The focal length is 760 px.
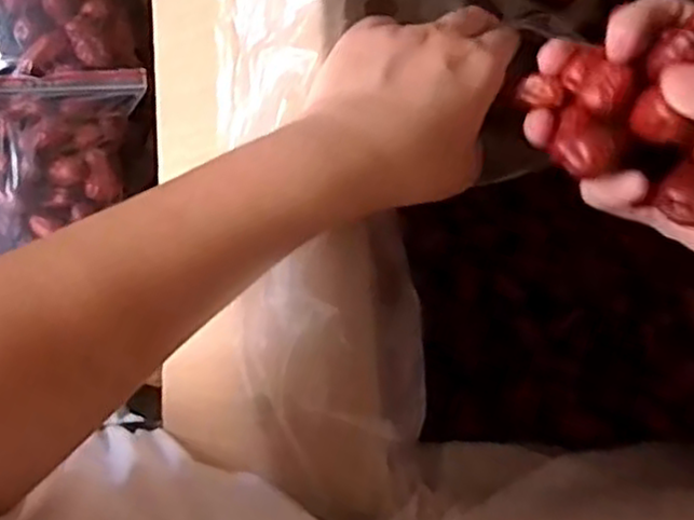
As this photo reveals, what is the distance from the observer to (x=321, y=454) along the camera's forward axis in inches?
14.61

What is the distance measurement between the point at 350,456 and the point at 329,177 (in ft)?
0.435

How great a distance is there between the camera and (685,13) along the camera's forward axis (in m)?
0.336

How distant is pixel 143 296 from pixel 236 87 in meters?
0.153

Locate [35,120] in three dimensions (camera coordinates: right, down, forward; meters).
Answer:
(-0.194, -0.085, 0.445)

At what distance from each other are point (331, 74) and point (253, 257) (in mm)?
101

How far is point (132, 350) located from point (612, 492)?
0.240 metres

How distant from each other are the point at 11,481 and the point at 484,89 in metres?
0.250

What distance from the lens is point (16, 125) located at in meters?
0.442

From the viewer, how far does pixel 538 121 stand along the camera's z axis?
0.352 m

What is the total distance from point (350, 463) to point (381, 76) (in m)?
0.172

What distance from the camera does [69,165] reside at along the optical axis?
0.450 meters

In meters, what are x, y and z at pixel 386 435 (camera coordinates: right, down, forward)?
(0.014, 0.075, 0.371)

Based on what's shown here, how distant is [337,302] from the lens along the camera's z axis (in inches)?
14.34

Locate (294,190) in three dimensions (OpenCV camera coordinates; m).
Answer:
(-0.021, -0.028, 0.301)

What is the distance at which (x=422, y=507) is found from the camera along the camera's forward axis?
0.371 meters

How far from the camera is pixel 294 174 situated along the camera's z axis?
301mm

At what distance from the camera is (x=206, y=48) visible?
16.06 inches
